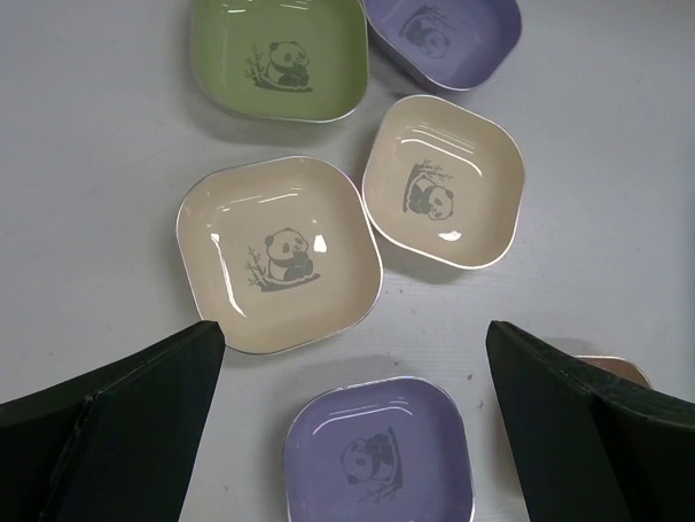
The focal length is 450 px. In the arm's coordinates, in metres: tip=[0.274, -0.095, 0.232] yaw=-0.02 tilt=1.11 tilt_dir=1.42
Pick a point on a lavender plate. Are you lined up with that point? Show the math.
Lavender plate: pixel (375, 453)
Spot straight below the gripper: (291, 355)
Error right in the picture ≈ 0.071 m
Error up in the picture ≈ -0.079 m
Picture right, in the arm's axes = (cos(yaw), sin(yaw)) = (cos(-0.02), sin(-0.02)) = (1.000, -0.020)
Picture up, in the arm's axes = (-sin(yaw), cos(yaw)) = (0.020, 1.000)
Move = error right * picture right + error up * picture up = 0.071 * (1.000, -0.020) + (-0.079) * (0.020, 1.000) = (0.069, -0.080) m
Target = tip + move = (0.274, -0.095) + (0.069, -0.080) = (0.343, -0.175) m
Distance to move = sqrt(0.069^2 + (-0.080)^2) = 0.106 m
Lined up (within 0.02 m)? 0.106 >= 0.02, so no
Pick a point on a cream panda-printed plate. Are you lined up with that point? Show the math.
Cream panda-printed plate: pixel (283, 264)
Spot straight below the gripper: (291, 355)
Error right in the picture ≈ -0.008 m
Error up in the picture ≈ 0.074 m
Picture right, in the arm's axes = (cos(yaw), sin(yaw)) = (cos(-0.02), sin(-0.02)) = (1.000, -0.020)
Picture up, in the arm's axes = (-sin(yaw), cos(yaw)) = (0.020, 1.000)
Move = error right * picture right + error up * picture up = -0.008 * (1.000, -0.020) + 0.074 * (0.020, 1.000) = (-0.007, 0.074) m
Target = tip + move = (0.274, -0.095) + (-0.007, 0.074) = (0.267, -0.021) m
Distance to move = sqrt((-0.007)^2 + 0.074^2) = 0.074 m
Lined up (within 0.02 m)? 0.074 >= 0.02, so no
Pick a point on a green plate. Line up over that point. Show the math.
Green plate: pixel (268, 57)
Spot straight below the gripper: (291, 355)
Error right in the picture ≈ -0.029 m
Error up in the picture ≈ 0.257 m
Picture right, in the arm's axes = (cos(yaw), sin(yaw)) = (cos(-0.02), sin(-0.02)) = (1.000, -0.020)
Picture up, in the arm's axes = (-sin(yaw), cos(yaw)) = (0.020, 1.000)
Move = error right * picture right + error up * picture up = -0.029 * (1.000, -0.020) + 0.257 * (0.020, 1.000) = (-0.024, 0.258) m
Target = tip + move = (0.274, -0.095) + (-0.024, 0.258) = (0.250, 0.163) m
Distance to move = sqrt((-0.024)^2 + 0.258^2) = 0.259 m
Lined up before moving (within 0.02 m)? 0.259 >= 0.02, so no
